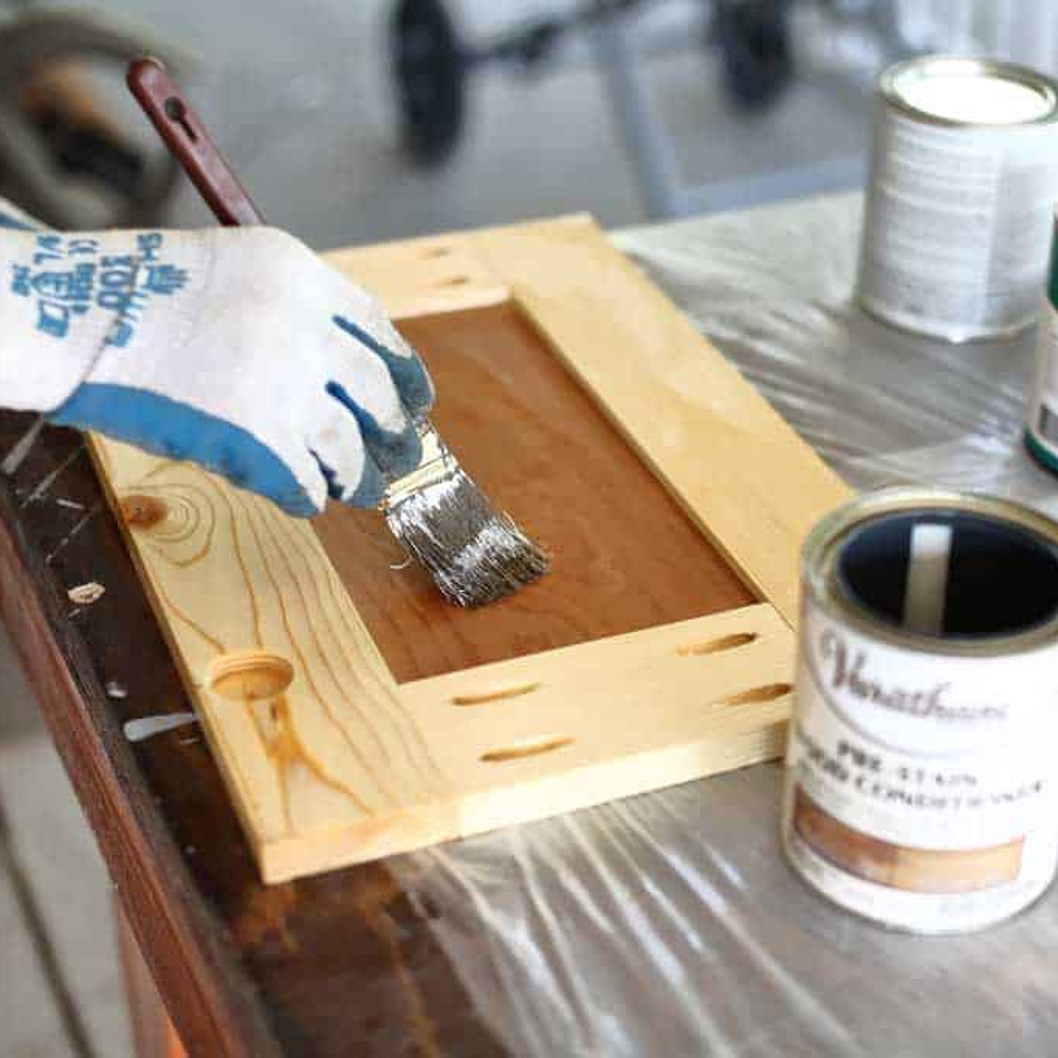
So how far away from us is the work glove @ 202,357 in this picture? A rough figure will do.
about 108 cm
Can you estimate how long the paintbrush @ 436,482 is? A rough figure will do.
about 28 cm
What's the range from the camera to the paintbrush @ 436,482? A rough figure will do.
about 116 cm
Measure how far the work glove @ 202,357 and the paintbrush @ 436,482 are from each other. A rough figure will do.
about 13 cm
